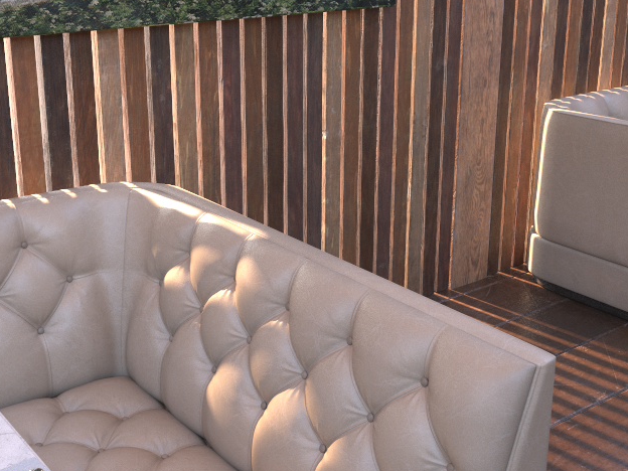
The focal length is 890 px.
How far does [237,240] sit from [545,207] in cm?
214

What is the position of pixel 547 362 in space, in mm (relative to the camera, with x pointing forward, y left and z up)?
(1742, -444, -241)

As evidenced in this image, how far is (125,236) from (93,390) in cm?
49

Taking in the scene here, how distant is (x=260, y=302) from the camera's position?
229 centimetres

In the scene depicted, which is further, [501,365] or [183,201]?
[183,201]

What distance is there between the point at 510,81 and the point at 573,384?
1482 mm

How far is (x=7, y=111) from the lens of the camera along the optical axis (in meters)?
2.71

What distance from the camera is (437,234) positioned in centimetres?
414

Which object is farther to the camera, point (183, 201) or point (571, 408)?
point (571, 408)

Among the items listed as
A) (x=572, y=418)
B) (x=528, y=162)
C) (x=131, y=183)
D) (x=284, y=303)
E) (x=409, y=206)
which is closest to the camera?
(x=284, y=303)

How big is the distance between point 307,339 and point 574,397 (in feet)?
5.18

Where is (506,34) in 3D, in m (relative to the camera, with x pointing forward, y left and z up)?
(4.05, -0.87, 0.91)

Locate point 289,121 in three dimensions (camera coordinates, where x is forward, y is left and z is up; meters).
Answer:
(3.41, 0.10, 0.44)

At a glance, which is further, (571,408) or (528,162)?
(528,162)

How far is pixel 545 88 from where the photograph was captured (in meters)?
4.33

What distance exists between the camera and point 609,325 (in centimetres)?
392

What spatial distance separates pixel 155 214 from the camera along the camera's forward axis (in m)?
2.73

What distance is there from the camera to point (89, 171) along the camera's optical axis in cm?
294

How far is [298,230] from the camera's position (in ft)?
11.8

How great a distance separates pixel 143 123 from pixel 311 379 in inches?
51.0

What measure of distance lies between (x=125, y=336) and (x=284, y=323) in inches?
30.7

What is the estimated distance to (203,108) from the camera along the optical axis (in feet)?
10.4

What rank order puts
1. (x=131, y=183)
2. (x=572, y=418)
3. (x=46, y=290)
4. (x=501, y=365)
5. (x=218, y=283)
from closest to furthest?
1. (x=501, y=365)
2. (x=218, y=283)
3. (x=46, y=290)
4. (x=131, y=183)
5. (x=572, y=418)
